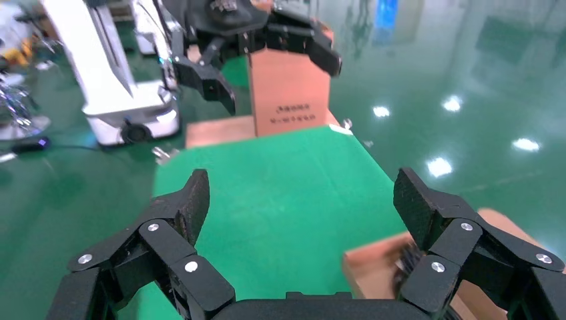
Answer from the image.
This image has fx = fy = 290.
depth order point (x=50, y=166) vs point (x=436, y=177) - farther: point (x=50, y=166)
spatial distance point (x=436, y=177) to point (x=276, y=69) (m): 0.95
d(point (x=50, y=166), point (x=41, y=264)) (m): 0.79
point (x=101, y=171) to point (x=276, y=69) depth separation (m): 0.50
